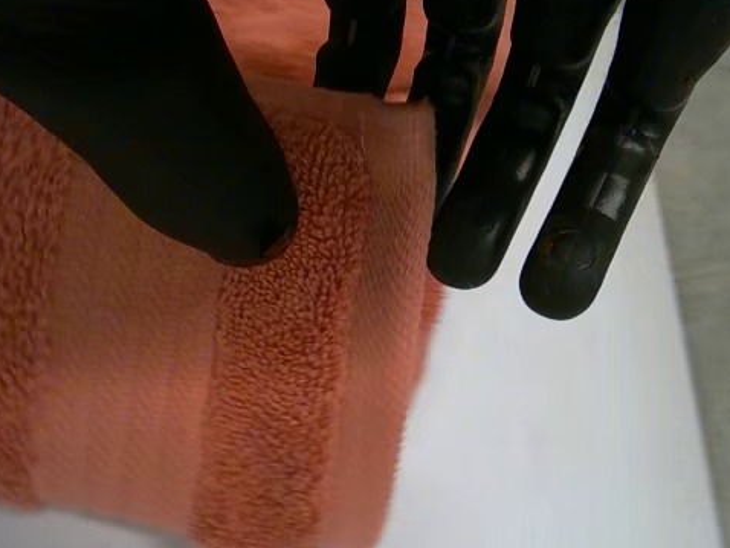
the spot at (254, 425) camera distance (inches)	5
the spot at (674, 244) camera distance (inches)	25
the spot at (709, 154) camera distance (inches)	25
the spot at (631, 232) camera distance (inches)	21
the spot at (133, 405) camera distance (inches)	5
